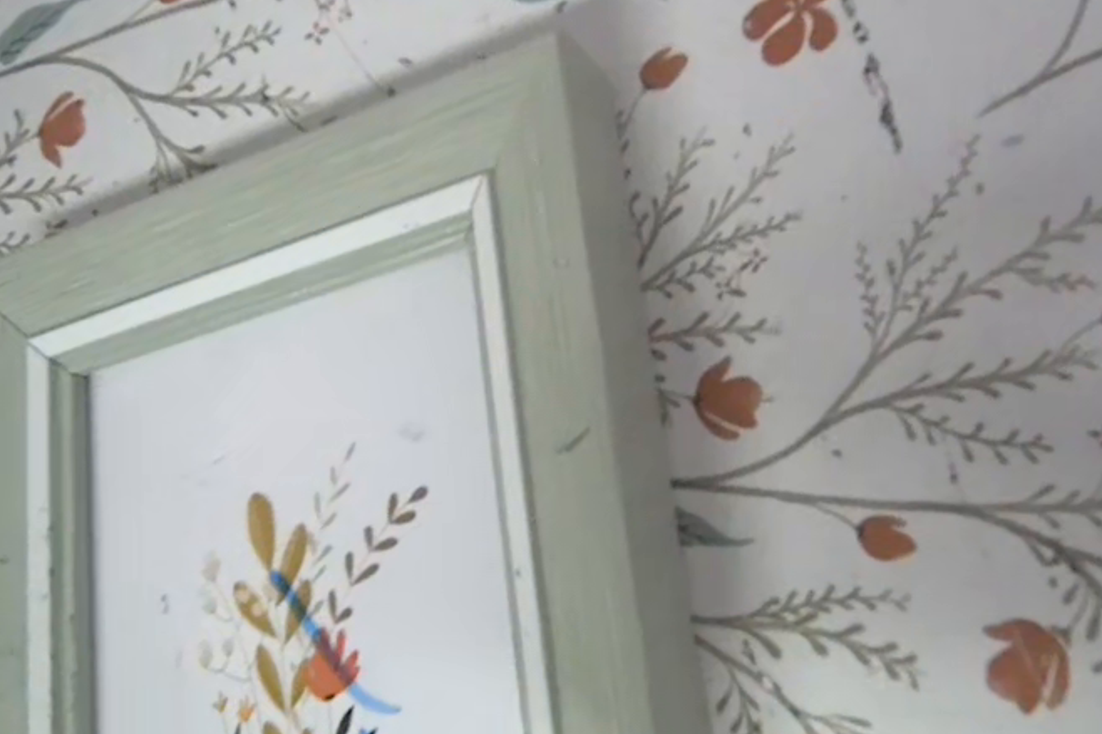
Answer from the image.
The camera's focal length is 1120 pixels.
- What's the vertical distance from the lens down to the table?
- It's 17.0cm up.
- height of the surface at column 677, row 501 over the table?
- Its height is 0.0cm.
